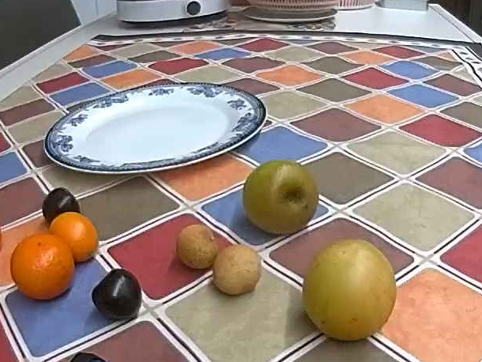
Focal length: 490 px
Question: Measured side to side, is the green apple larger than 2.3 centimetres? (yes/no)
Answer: Yes.

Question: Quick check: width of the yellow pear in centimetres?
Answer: The physical width of the yellow pear comes out to 4.6 centimetres.

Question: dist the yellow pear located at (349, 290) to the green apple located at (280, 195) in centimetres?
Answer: In the real scene, the yellow pear and the green apple are separated by 9.3 centimetres, point to point.

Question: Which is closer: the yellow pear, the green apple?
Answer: Between the green apple and the yellow pear, the nearer to the camera turns out to be the yellow pear.

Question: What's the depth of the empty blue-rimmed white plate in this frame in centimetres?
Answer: The range from the camera to the empty blue-rimmed white plate is 37.4 centimetres.

